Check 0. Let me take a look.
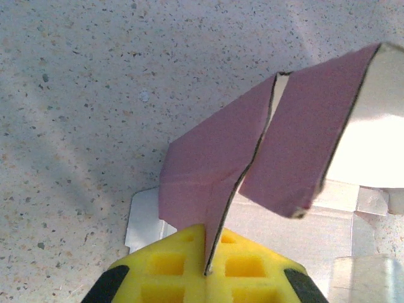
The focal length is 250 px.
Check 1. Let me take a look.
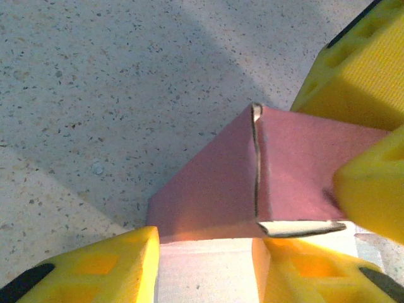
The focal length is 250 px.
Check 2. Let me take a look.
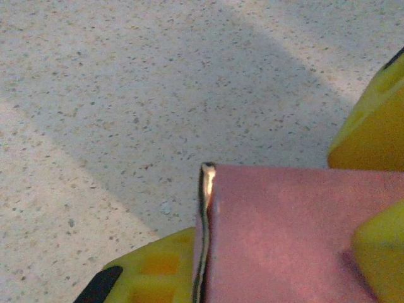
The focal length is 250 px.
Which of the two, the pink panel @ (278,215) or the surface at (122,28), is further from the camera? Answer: I think the surface at (122,28).
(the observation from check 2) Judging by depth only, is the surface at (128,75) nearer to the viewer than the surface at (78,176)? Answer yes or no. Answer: no
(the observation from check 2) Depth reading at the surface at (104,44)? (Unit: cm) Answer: 21.4 cm, roughly.
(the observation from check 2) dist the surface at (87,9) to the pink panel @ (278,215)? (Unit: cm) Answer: 26.4 cm
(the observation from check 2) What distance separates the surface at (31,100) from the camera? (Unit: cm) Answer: Depth: 19.5 cm.
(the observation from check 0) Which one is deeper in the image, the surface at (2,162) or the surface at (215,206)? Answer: The surface at (2,162) is deeper.
